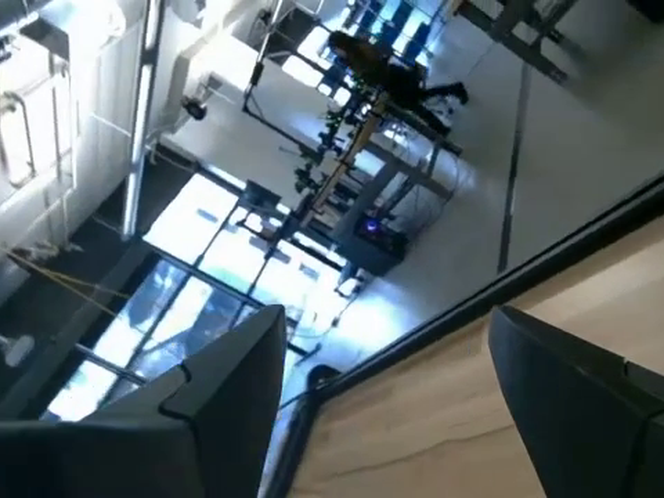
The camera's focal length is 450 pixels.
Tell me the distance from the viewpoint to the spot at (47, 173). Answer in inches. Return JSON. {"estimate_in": 133.6}
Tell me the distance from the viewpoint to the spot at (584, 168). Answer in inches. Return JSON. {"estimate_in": 61.0}
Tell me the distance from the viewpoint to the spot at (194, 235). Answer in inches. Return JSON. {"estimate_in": 152.1}
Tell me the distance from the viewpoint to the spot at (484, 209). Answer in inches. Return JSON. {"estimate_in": 81.7}
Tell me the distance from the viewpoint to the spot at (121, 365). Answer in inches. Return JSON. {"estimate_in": 135.8}
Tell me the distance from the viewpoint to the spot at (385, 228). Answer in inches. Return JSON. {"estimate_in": 119.8}
